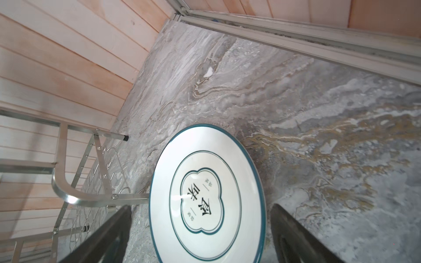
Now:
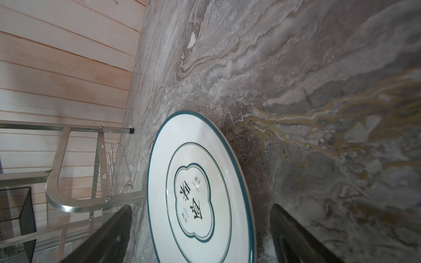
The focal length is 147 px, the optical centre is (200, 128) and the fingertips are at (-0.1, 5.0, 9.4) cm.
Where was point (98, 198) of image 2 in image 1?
[103, 195]
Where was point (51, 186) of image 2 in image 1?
[59, 178]
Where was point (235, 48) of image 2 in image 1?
[248, 86]
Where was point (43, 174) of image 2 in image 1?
[49, 165]
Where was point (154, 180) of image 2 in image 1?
[159, 183]
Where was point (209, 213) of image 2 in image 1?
[219, 209]
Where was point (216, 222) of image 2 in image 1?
[225, 216]
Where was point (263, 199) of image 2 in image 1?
[266, 192]
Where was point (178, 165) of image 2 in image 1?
[188, 169]
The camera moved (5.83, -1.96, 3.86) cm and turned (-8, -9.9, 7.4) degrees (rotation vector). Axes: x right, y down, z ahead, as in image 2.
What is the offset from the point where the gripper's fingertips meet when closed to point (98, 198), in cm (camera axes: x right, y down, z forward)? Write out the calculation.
Same point in image 1: (103, 195)
Lens distortion: small
With the camera's turn undone = (103, 195) rotated by (8, 9.9, -7.4) degrees = (147, 176)
Parallax in x = 147 - 98 = 49 px
Pixels from centre = 147 - 200 = -53 px
Depth = (focal length * move right - pixels from centre * move ahead) / parallax = (147 * 5.83 - (-53) * 3.86) / 49 = (857.01 - (-204.58)) / 49 = 1061.59 / 49 = 21.7 cm
Right of the camera ~ -15.0 cm
Down from the camera ~ 9.6 cm
From the fingertips = (right, down, depth) - fingertips = (-15.0, 9.6, 21.7) - (-0.1, 5.0, 9.4) = (-14.9, 4.6, 12.3) cm
Between the fingers? no
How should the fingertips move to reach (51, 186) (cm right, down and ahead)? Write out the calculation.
Same point in image 1: (59, 178)
Lens distortion: small
With the camera's turn undone = (59, 178) rotated by (8, 9.9, -7.4) degrees = (110, 165)
Parallax in x = 110 - 51 = 59 px
Pixels from centre = 110 - 200 = -90 px
Depth = (focal length * move right - pixels from centre * move ahead) / parallax = (147 * 5.83 - (-90) * 3.86) / 59 = (857.01 - (-347.4)) / 59 = 1204.41 / 59 = 20.4 cm
Right of the camera ~ -20.7 cm
Down from the camera ~ 7.5 cm
From the fingertips = (right, down, depth) - fingertips = (-20.7, 7.5, 20.4) - (-0.1, 5.0, 9.4) = (-20.6, 2.5, 11.0) cm
Between the fingers? no
